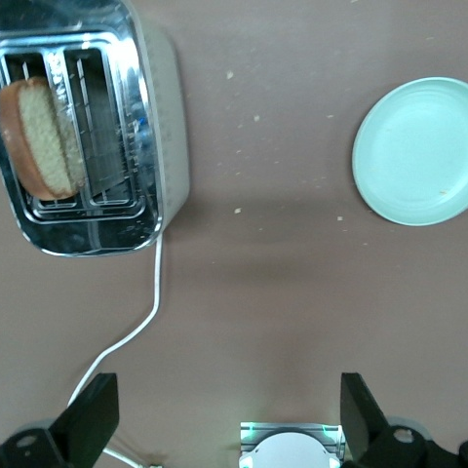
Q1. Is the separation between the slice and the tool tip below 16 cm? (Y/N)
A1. N

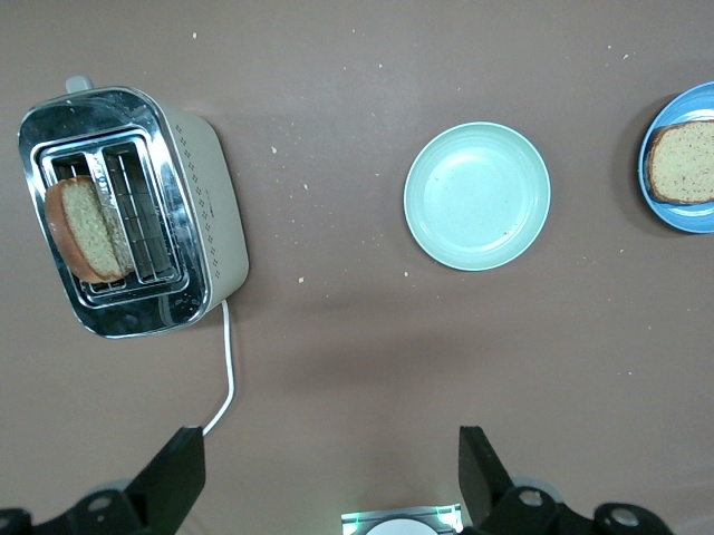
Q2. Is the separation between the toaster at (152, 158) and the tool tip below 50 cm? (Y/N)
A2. Y

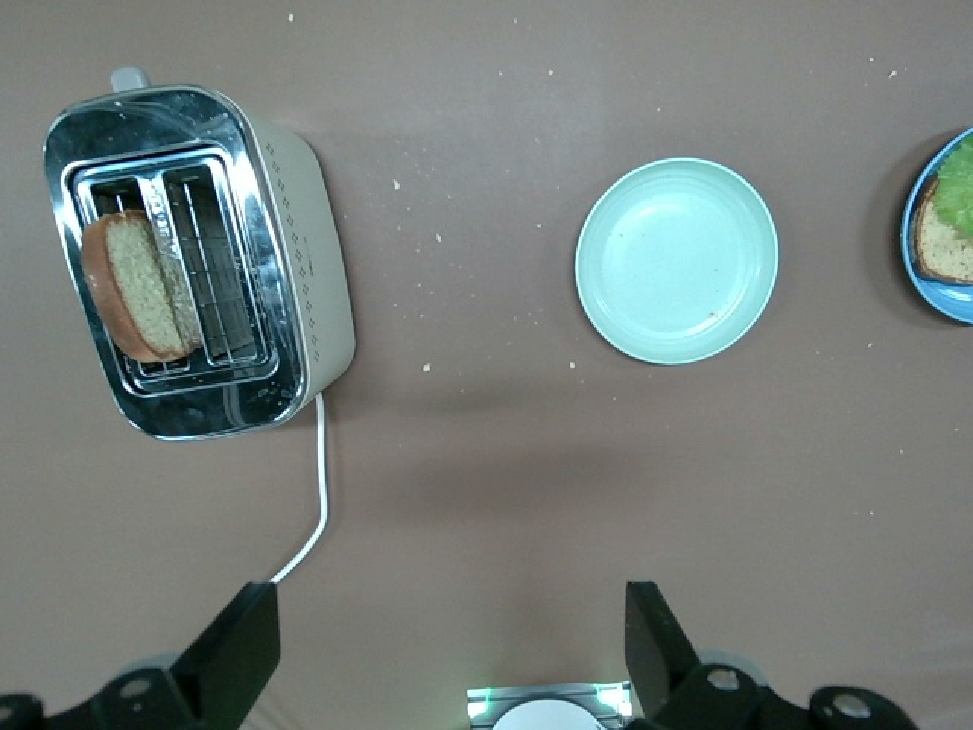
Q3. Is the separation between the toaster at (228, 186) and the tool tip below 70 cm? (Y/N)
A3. Y

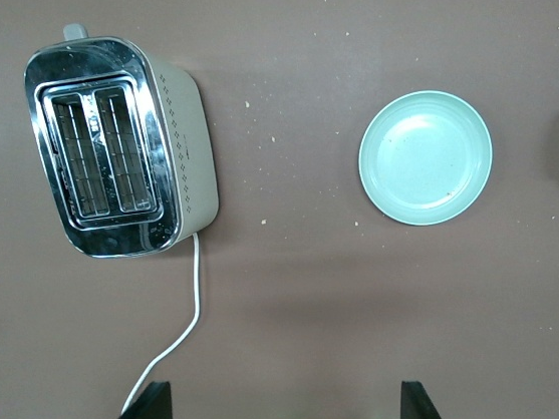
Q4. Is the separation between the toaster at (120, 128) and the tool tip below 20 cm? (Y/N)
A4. N

